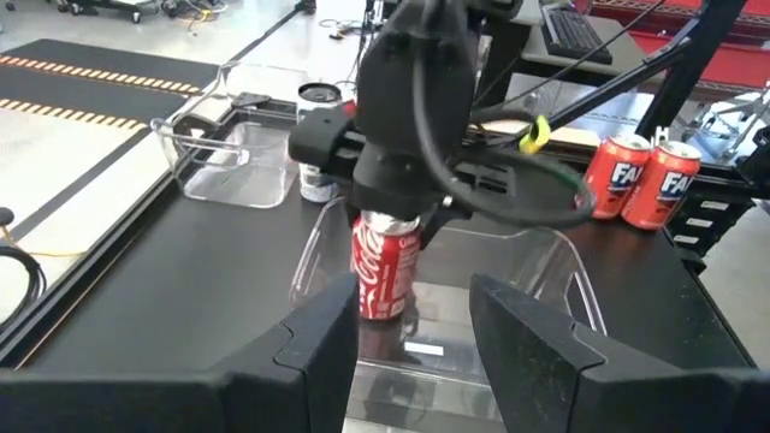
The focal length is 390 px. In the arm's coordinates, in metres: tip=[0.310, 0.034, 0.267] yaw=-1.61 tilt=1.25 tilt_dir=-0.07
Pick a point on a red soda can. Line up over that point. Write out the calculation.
Red soda can: at (385, 271)
Spot straight below the gripper: below the picture
Gap right in the picture ≈ 0.003 m
Gap up in the picture ≈ 0.182 m
Picture right, in the arm's axes = (cos(yaw), sin(yaw)) = (cos(-1.61), sin(-1.61)) = (-0.039, -0.999)
Picture up, in the arm's axes = (-sin(yaw), cos(yaw)) = (0.999, -0.039)
Move = gap right × picture right + gap up × picture up = 0.003 × (-0.039, -0.999) + 0.182 × (0.999, -0.039) = (0.182, -0.010) m
New position = tip + move = (0.310, 0.034) + (0.182, -0.010) = (0.492, 0.024) m
Length of the move = √(0.182² + (-0.010)²) = 0.182 m
Lined up to begin with (within 0.02 m)? 0.182 ≥ 0.02, so no
